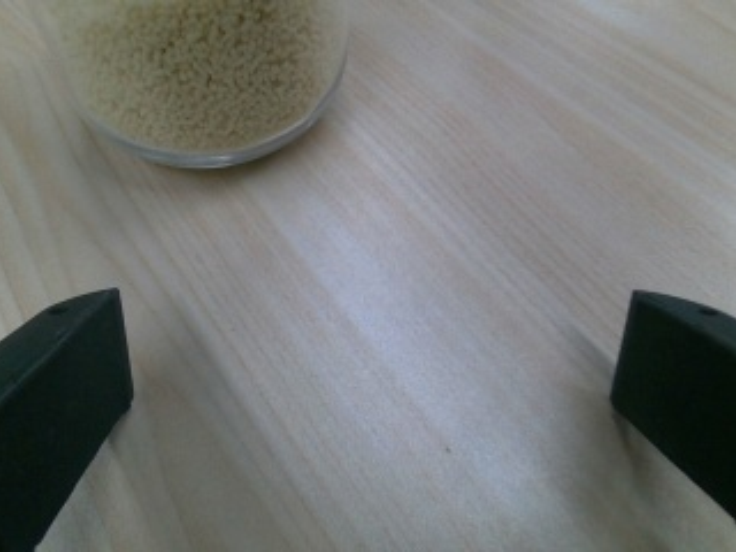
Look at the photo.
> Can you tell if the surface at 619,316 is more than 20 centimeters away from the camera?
No
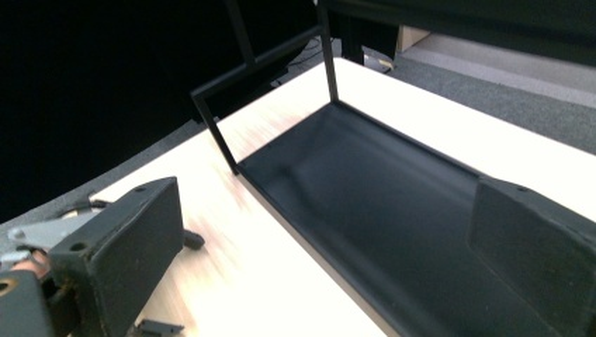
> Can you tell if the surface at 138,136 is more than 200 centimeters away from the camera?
No
